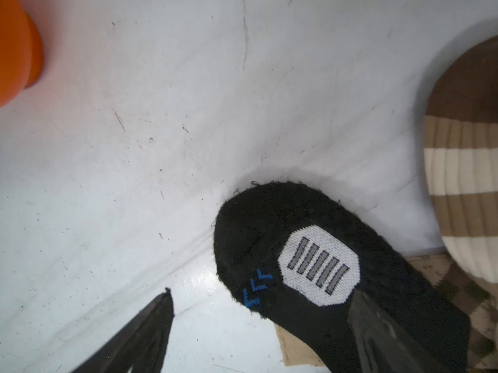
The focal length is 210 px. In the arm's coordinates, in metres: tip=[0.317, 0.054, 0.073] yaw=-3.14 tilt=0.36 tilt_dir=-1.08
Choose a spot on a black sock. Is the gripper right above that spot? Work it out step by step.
Black sock: pixel (312, 258)
Going straight down, the gripper lands at: (274, 260)
Gap right in the picture ≈ 0.024 m
Gap up in the picture ≈ 0.001 m
Picture right, in the arm's axes = (cos(yaw), sin(yaw)) = (cos(-3.14), sin(-3.14)) = (-1.000, -0.002)
Picture up, in the arm's axes = (-sin(yaw), cos(yaw)) = (0.002, -1.000)
Move = gap right · picture right + gap up · picture up = 0.024 · (-1.000, -0.002) + 0.001 · (0.002, -1.000) = (-0.024, -0.001) m
Target = tip + move = (0.317, 0.054) + (-0.024, -0.001) = (0.293, 0.053) m
Length of the move = √((-0.024)² + (-0.001)²) = 0.024 m
Lined up (within 0.02 m)? 0.024 ≥ 0.02, so no
